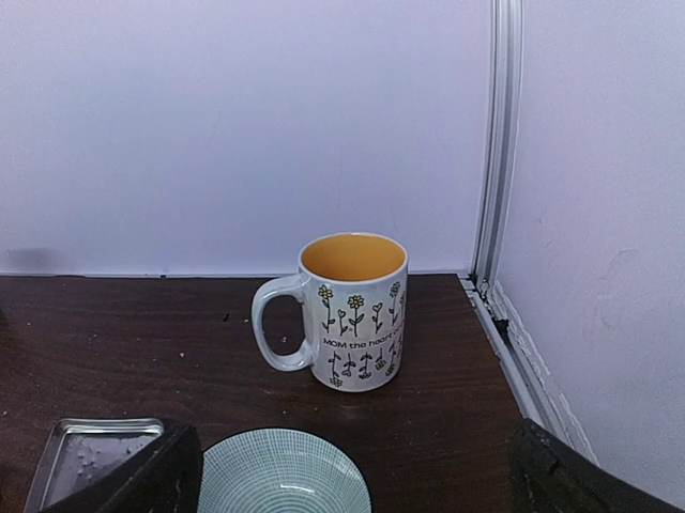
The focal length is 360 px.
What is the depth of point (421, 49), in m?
0.39
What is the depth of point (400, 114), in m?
0.43
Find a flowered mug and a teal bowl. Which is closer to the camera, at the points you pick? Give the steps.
Flowered mug: pixel (348, 285), depth ~ 24.9 cm
Teal bowl: pixel (264, 470), depth ~ 20.3 cm
Comparison: 20.3 < 24.9
Closer to the camera: teal bowl
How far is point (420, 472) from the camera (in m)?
0.23
